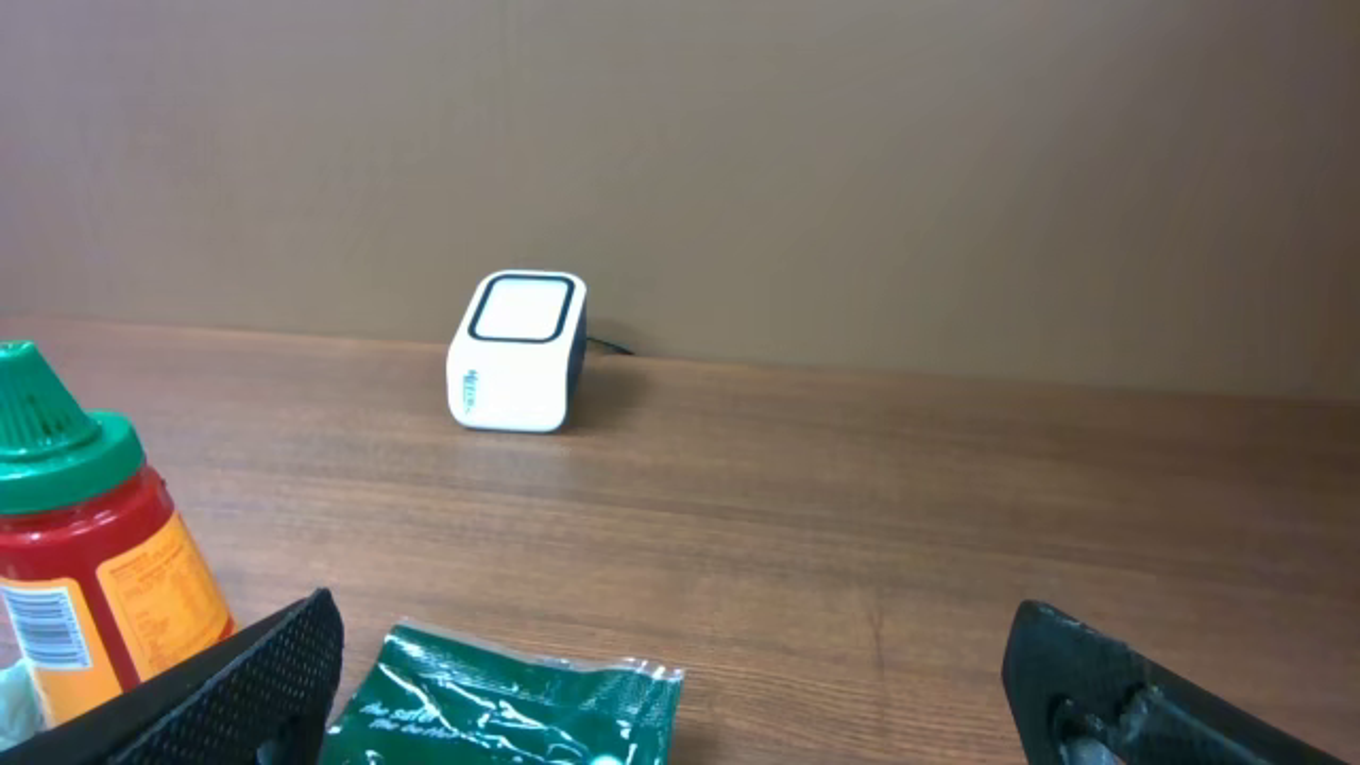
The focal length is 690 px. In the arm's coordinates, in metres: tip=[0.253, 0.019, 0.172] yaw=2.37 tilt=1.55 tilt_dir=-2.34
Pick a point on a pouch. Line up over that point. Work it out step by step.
Pouch: at (511, 712)
Spot straight below the gripper: below the image
Error right in the image ~ -0.061 m
Error up in the image ~ 0.116 m
Image right, in the arm's axes = (cos(yaw), sin(yaw)) = (cos(2.37), sin(2.37)) = (-0.717, 0.697)
Image up, in the arm's axes = (-sin(yaw), cos(yaw)) = (-0.697, -0.717)
Move = error right * image right + error up * image up = -0.061 * (-0.717, 0.697) + 0.116 * (-0.697, -0.717) = (-0.037, -0.126) m
Target = tip + move = (0.253, 0.019) + (-0.037, -0.126) = (0.216, -0.107) m
Distance to move = sqrt((-0.037)**2 + (-0.126)**2) = 0.131 m
Lined up already (within 0.02 m)? 0.131 >= 0.02, so no
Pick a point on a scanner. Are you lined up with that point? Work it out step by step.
Scanner: at (517, 349)
Spot straight below the gripper: below the image
Error right in the image ~ -0.113 m
Error up in the image ~ 0.386 m
Image right, in the arm's axes = (cos(yaw), sin(yaw)) = (cos(2.37), sin(2.37)) = (-0.717, 0.697)
Image up, in the arm's axes = (-sin(yaw), cos(yaw)) = (-0.697, -0.717)
Move = error right * image right + error up * image up = -0.113 * (-0.717, 0.697) + 0.386 * (-0.697, -0.717) = (-0.188, -0.356) m
Target = tip + move = (0.253, 0.019) + (-0.188, -0.356) = (0.065, -0.337) m
Distance to move = sqrt((-0.188)**2 + (-0.356)**2) = 0.403 m
Lined up (within 0.02 m)? 0.403 >= 0.02, so no
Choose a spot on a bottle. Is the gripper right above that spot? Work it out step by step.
Bottle: at (86, 555)
Spot straight below the gripper: below the image
Error right in the image ~ -0.168 m
Error up in the image ~ 0.082 m
Image right, in the arm's axes = (cos(yaw), sin(yaw)) = (cos(2.37), sin(2.37)) = (-0.717, 0.697)
Image up, in the arm's axes = (-sin(yaw), cos(yaw)) = (-0.697, -0.717)
Move = error right * image right + error up * image up = -0.168 * (-0.717, 0.697) + 0.082 * (-0.697, -0.717) = (0.063, -0.176) m
Target = tip + move = (0.253, 0.019) + (0.063, -0.176) = (0.316, -0.157) m
Distance to move = sqrt(0.063**2 + (-0.176)**2) = 0.187 m
Lined up (within 0.02 m)? 0.187 >= 0.02, so no
